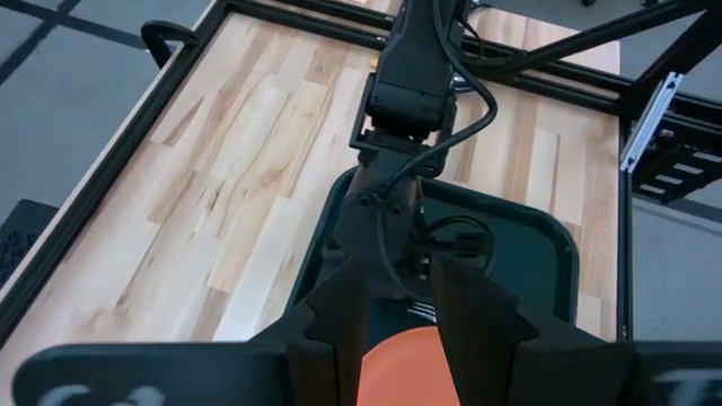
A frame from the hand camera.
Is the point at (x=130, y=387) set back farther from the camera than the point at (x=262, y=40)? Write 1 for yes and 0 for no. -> 0
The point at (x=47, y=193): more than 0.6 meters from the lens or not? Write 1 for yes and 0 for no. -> 1
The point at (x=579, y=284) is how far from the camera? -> 0.480 meters
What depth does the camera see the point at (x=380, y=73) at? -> 0.306 meters
